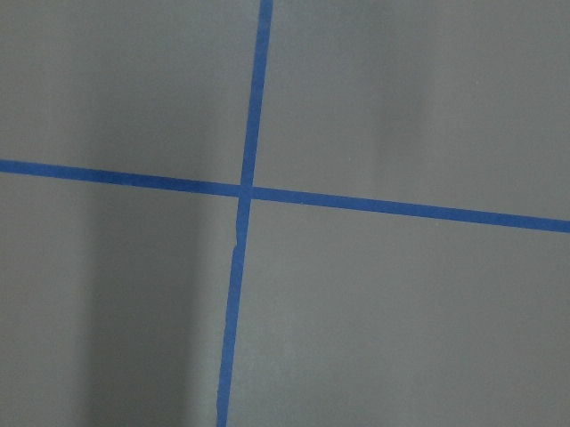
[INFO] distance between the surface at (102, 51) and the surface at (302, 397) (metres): 0.323
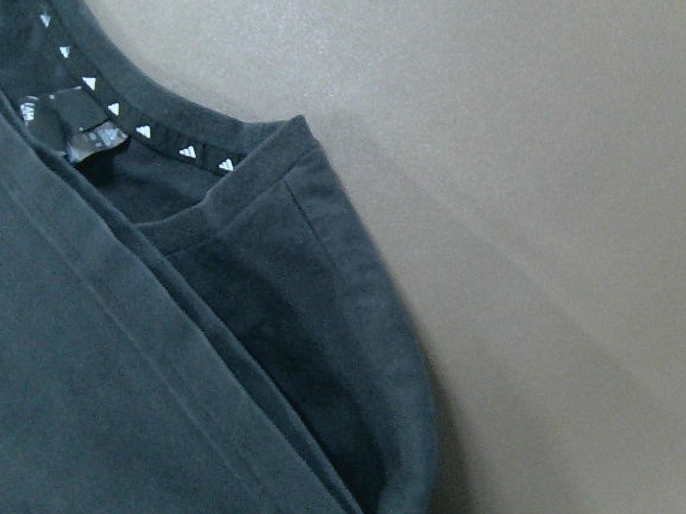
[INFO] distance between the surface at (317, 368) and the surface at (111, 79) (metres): 0.149
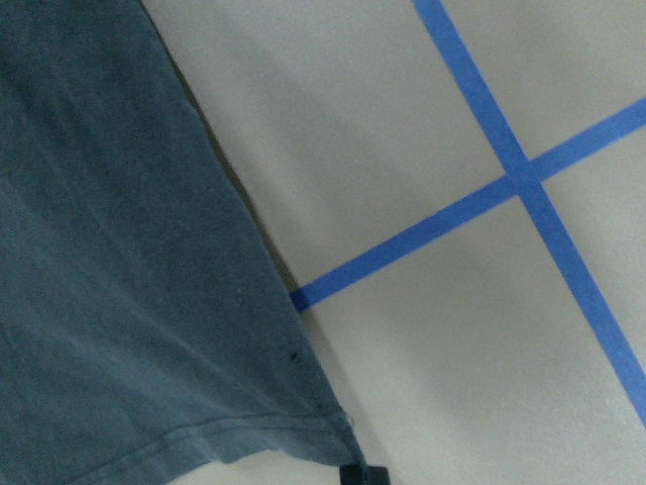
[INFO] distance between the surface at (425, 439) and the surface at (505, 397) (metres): 0.040
